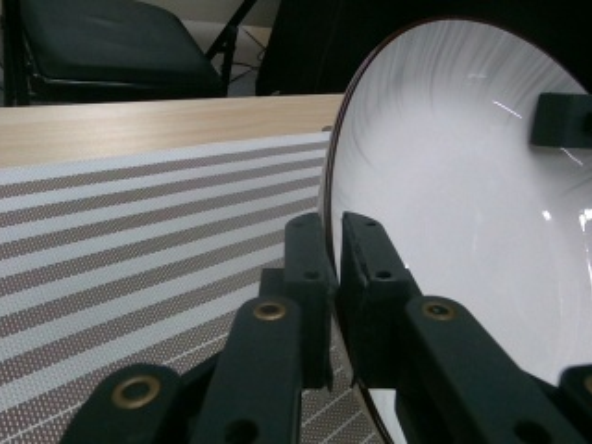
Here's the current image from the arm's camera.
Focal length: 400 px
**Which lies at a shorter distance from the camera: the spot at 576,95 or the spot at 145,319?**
The spot at 576,95

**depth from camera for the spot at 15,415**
About 170 millimetres

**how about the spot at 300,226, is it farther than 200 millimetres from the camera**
No

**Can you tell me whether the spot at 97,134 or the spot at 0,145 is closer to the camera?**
The spot at 0,145

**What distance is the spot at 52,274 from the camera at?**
About 218 millimetres

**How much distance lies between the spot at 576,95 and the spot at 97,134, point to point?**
About 304 millimetres

